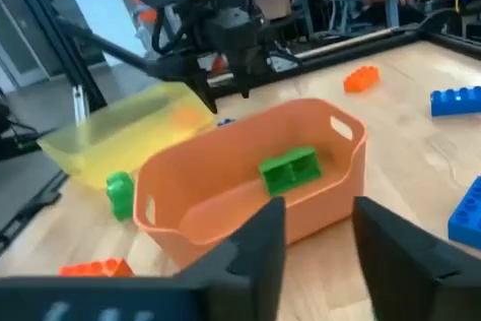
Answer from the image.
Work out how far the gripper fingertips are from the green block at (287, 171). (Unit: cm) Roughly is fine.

about 24 centimeters

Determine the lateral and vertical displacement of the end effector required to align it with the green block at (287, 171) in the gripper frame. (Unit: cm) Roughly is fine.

1 centimeter to the left, 9 centimeters down

